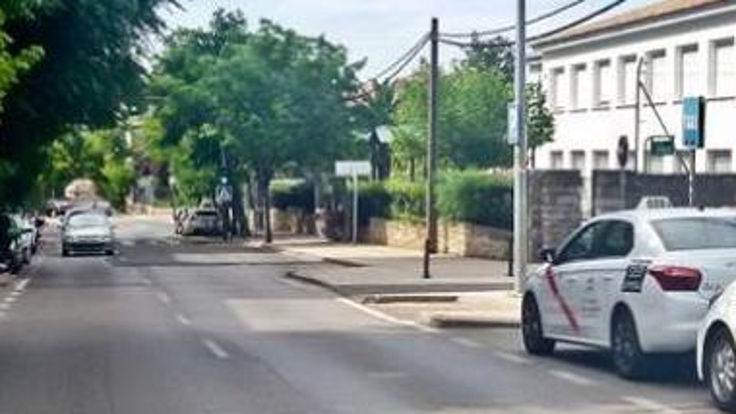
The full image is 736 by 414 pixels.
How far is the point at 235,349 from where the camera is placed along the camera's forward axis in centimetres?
1954

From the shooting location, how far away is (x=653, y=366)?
52.3 ft

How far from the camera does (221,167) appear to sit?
7775 cm

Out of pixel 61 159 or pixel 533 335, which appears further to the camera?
pixel 61 159

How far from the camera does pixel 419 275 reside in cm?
3786

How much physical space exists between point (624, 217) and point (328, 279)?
2014cm

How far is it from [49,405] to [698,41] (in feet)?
123

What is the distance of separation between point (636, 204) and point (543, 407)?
23.3 meters

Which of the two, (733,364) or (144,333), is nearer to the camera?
(733,364)

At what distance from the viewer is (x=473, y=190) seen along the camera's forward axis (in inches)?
1894

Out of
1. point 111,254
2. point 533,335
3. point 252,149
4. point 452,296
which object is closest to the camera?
point 533,335

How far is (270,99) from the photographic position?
70902 millimetres

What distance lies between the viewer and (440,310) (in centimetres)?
2612

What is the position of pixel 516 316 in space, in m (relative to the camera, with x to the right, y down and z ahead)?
(1.99, 1.48, 24.39)

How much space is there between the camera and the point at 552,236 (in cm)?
3940

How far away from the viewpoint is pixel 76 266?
4776 cm

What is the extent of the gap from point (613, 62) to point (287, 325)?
33.2 meters

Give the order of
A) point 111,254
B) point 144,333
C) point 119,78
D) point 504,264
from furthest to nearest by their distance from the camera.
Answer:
point 111,254, point 504,264, point 119,78, point 144,333

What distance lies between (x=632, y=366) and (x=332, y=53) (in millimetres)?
56647

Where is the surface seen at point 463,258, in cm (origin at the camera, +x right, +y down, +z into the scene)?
(251, 136, 4756)

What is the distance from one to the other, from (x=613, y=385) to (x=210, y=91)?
5784cm

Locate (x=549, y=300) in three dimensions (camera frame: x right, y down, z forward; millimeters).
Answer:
(1786, 934, 17964)

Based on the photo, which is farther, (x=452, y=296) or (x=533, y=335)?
(x=452, y=296)
